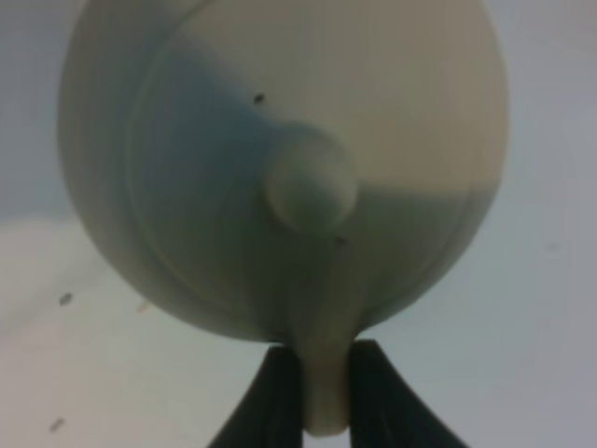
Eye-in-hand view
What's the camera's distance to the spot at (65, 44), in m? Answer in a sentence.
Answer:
The depth of the spot at (65, 44) is 0.16 meters.
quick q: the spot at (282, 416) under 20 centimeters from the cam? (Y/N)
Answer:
Y.
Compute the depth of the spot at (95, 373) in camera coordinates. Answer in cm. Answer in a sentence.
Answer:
Seen from the camera, the spot at (95, 373) lies at a depth of 28 centimeters.
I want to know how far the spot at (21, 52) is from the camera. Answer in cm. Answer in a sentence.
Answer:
The depth of the spot at (21, 52) is 15 centimeters.
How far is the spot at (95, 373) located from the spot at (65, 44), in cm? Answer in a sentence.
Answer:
In the real scene, the spot at (95, 373) and the spot at (65, 44) are separated by 17 centimeters, point to point.
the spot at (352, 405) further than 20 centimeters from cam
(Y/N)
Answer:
N.
